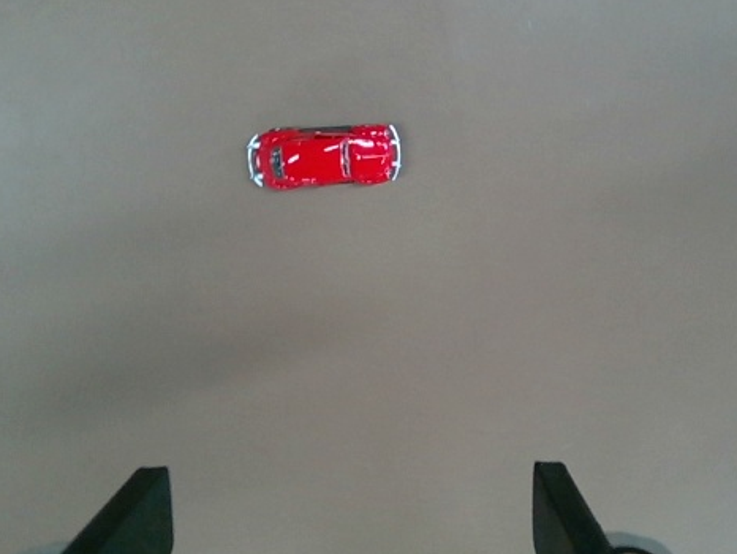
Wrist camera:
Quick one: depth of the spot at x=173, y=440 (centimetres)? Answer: 56.5 centimetres, roughly.
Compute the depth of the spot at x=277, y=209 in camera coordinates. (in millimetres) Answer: About 501 millimetres from the camera.
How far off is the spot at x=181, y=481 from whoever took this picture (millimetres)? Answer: 579 millimetres, roughly.
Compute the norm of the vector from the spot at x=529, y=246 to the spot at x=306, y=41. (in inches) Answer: Roughly 9.7 inches in a straight line.
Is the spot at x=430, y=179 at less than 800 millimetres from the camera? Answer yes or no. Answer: yes
